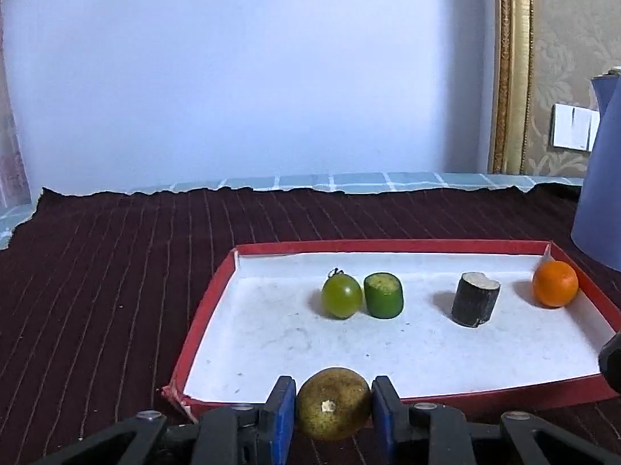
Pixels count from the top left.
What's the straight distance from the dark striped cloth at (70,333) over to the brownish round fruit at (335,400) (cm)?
29.6 centimetres
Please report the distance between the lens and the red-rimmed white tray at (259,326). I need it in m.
0.331 metres
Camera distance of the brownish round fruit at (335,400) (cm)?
13.4 centimetres
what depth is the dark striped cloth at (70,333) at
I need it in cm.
32.0 centimetres
